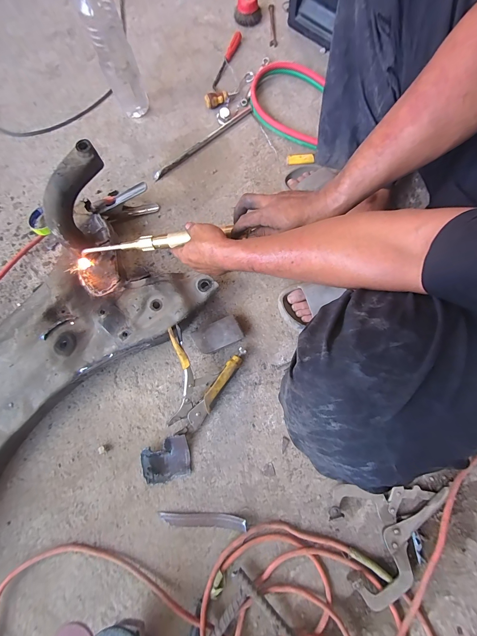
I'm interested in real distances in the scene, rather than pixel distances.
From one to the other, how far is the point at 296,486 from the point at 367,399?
0.447m

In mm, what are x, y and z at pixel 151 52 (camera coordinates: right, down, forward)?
(-258, -786, 804)

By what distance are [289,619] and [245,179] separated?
91.5 centimetres

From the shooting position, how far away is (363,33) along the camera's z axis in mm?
389

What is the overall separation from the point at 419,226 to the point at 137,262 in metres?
0.576

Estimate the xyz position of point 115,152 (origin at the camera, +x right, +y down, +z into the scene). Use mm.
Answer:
(-328, -441, 722)

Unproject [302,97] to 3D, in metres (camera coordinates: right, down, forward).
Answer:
(0.176, -0.609, 0.749)

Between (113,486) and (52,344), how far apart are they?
315 mm

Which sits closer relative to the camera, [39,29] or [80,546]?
[80,546]

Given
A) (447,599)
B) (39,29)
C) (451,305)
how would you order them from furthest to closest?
(39,29)
(447,599)
(451,305)

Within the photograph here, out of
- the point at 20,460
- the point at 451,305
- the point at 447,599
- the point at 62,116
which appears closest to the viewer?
the point at 451,305

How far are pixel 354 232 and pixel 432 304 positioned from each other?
104 millimetres

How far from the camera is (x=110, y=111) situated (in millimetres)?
752

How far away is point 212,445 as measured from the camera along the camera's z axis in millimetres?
560

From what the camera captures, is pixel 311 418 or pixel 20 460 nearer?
pixel 311 418

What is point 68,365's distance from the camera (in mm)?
547

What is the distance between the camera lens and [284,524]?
0.523 metres

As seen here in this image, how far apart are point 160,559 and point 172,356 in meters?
0.388

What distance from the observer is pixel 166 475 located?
0.550m

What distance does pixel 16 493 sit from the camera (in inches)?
21.85

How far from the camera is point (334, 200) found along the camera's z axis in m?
0.365

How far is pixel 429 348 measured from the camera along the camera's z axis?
0.206 meters

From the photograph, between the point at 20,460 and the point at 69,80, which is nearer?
the point at 20,460
